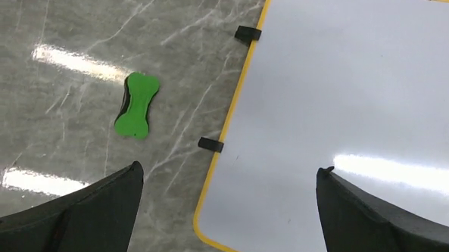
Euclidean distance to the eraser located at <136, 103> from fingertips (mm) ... 227
